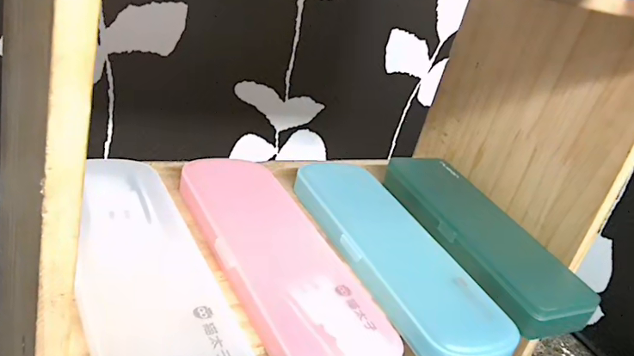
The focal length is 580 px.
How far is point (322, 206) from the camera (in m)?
0.442
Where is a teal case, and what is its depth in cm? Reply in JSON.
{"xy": [539, 291], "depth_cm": 40.6}
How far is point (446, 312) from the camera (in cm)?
36.6
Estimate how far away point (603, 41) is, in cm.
42.8
